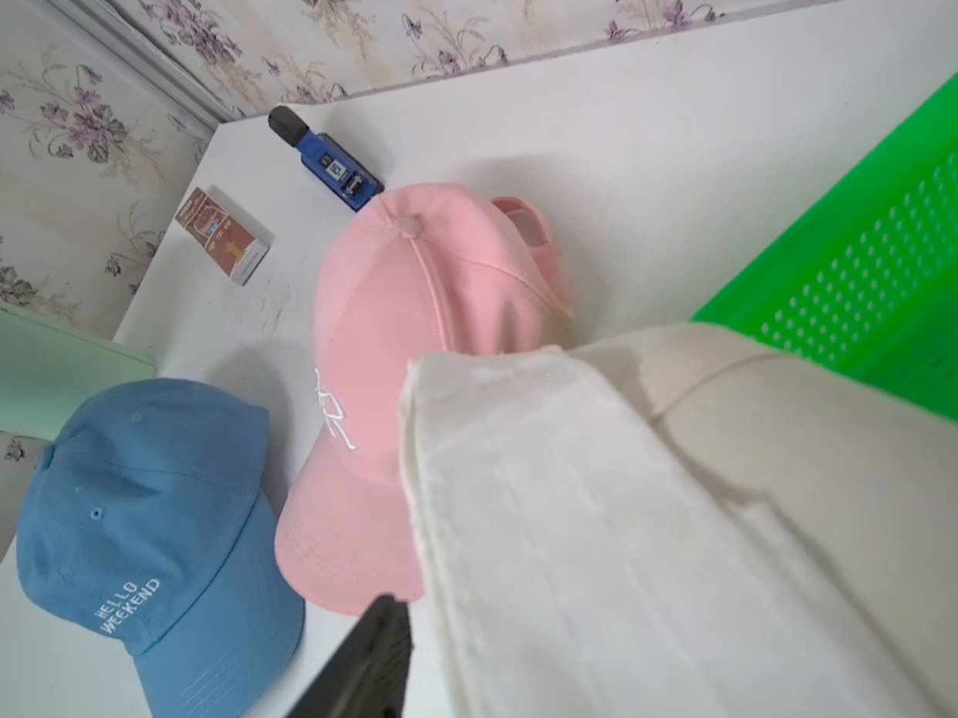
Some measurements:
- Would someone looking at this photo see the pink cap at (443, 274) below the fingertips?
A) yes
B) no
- B) no
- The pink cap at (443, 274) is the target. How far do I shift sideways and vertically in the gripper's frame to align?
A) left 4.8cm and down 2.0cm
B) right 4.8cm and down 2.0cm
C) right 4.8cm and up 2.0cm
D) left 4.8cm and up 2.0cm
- A) left 4.8cm and down 2.0cm
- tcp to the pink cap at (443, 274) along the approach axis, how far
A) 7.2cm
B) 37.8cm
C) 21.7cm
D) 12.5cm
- C) 21.7cm
